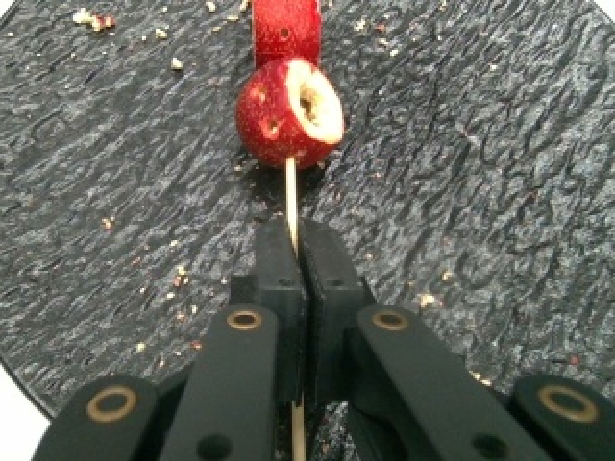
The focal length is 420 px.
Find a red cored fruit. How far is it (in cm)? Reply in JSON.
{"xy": [287, 110], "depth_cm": 9.4}
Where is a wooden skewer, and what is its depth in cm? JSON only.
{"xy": [298, 436], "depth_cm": 8.2}
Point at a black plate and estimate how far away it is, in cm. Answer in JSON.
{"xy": [483, 191], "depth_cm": 12.6}
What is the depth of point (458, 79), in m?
0.141
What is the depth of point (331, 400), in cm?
8.0
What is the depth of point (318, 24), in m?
0.106
